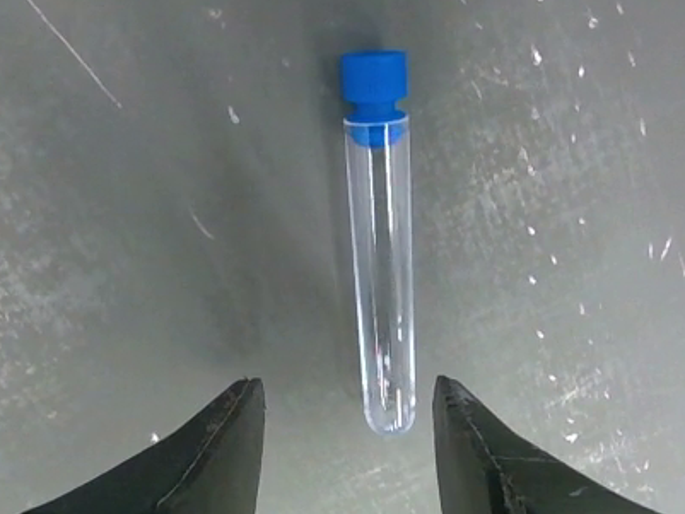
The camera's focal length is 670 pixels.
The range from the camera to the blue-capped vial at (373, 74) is 124 millimeters.
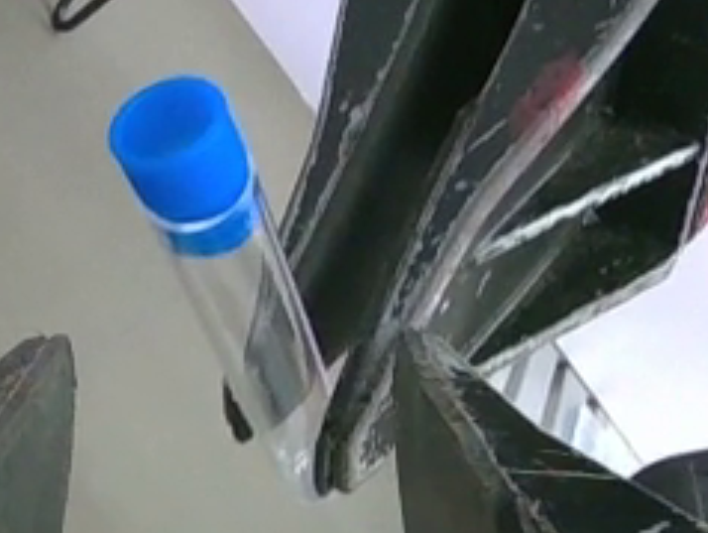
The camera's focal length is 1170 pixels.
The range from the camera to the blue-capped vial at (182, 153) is 116 millimeters.
